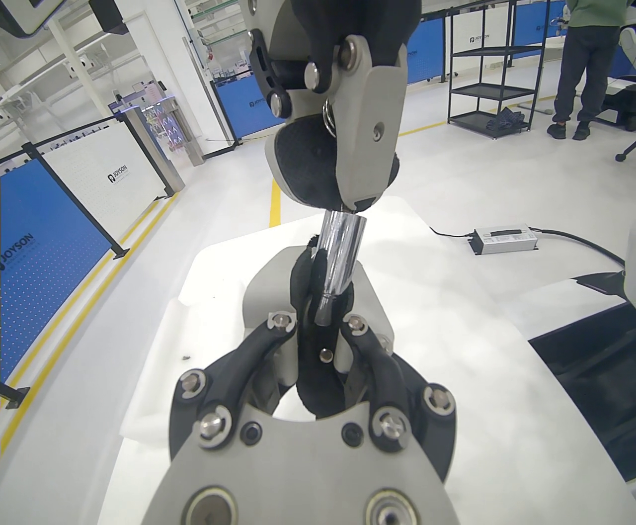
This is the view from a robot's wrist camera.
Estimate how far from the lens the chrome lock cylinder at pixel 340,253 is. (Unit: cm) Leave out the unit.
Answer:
11
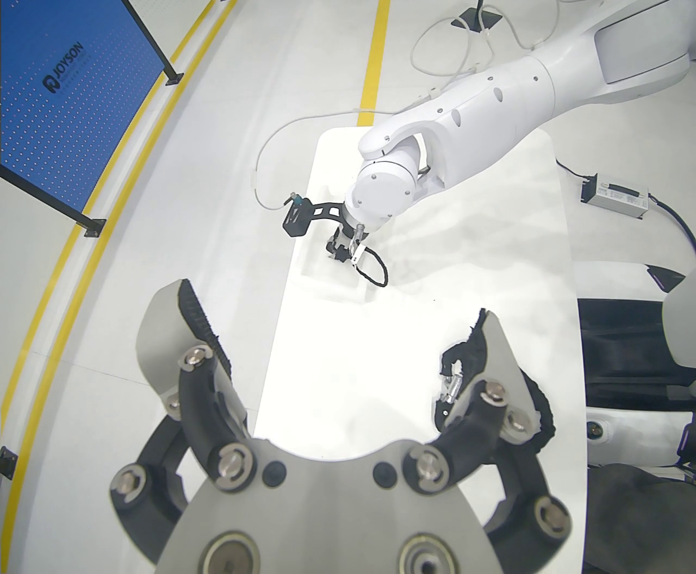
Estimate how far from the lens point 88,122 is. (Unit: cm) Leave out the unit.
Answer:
154
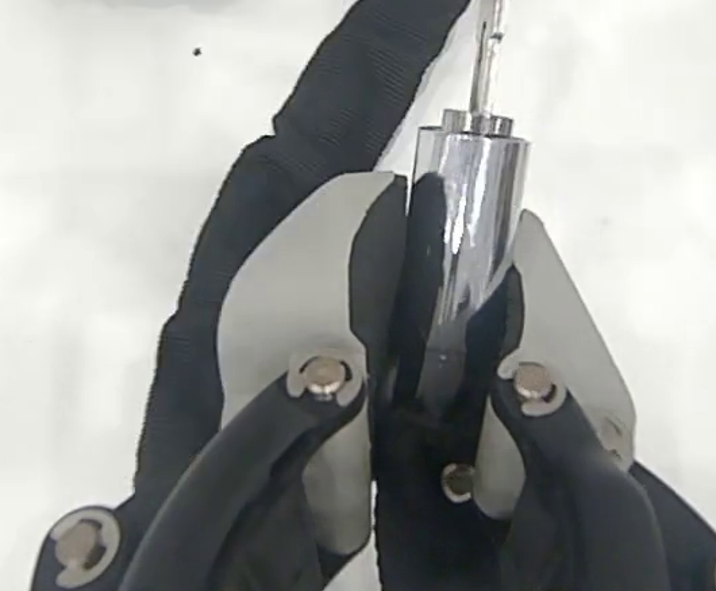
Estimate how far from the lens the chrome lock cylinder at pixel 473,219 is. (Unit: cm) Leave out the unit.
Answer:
10
